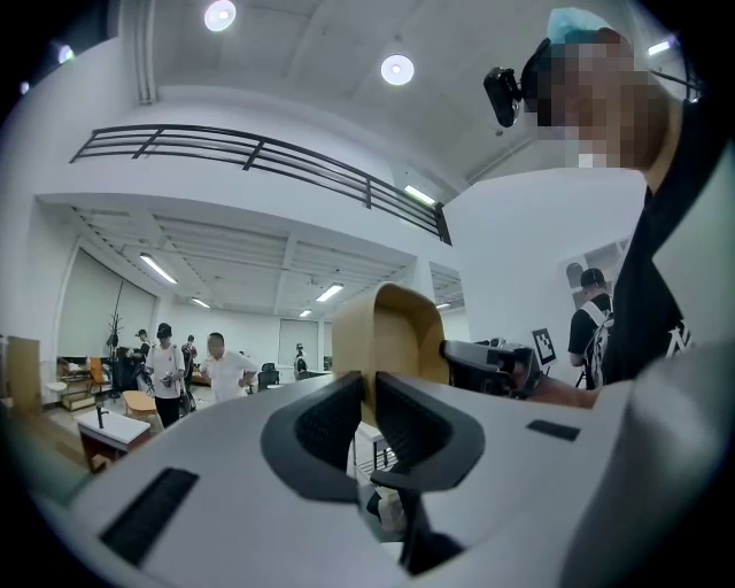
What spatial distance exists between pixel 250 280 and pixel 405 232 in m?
3.085

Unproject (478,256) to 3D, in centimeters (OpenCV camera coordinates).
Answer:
(165.4, -49.0, 228.7)

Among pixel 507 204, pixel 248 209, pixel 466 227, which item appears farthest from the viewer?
pixel 466 227

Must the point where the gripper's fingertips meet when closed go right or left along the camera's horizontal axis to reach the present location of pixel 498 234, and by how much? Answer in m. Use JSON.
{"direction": "right", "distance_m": 1.835}

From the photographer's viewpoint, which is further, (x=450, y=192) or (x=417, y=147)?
(x=450, y=192)

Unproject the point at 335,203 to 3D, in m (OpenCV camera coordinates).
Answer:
(-0.318, -0.886, 1.661)

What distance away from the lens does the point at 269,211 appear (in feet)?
4.198

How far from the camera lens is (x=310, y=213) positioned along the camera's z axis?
1.481 meters

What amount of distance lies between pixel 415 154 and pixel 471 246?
2413 millimetres

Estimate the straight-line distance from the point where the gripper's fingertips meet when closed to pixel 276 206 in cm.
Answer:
164.9

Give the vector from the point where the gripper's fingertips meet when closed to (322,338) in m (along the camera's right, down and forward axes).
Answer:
(-1.602, 1.684, 5.829)

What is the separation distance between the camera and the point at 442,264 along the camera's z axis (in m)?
2.351

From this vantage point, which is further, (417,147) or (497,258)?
(417,147)

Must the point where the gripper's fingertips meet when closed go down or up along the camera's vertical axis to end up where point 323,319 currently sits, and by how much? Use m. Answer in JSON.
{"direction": "down", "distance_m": 1.047}

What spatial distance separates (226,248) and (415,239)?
2634mm

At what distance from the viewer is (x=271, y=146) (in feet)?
5.468

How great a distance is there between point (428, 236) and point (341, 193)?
1346 millimetres

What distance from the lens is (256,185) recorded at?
1.266 m

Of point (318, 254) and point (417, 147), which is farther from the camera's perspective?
point (417, 147)

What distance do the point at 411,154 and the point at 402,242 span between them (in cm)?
253.9

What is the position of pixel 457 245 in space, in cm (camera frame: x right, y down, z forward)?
(150.4, -73.8, 262.8)

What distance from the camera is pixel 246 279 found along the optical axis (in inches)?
121.05

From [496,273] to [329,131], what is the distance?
3618 millimetres

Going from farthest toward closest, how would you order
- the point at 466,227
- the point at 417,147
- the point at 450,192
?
the point at 450,192 → the point at 417,147 → the point at 466,227

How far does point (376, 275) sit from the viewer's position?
3.236 meters

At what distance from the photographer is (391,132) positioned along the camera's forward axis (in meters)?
2.845

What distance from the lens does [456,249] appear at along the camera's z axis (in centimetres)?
263.4
